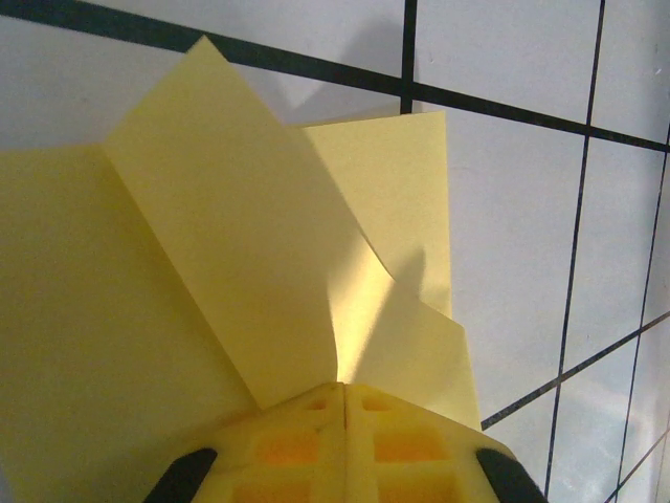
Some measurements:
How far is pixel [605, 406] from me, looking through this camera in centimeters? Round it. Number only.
21

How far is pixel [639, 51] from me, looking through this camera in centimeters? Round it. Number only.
17

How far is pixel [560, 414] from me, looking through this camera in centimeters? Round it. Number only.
18

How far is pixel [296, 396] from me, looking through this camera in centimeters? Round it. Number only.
8

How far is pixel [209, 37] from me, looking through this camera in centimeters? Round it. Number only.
7

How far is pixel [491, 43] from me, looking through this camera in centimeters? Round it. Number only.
11

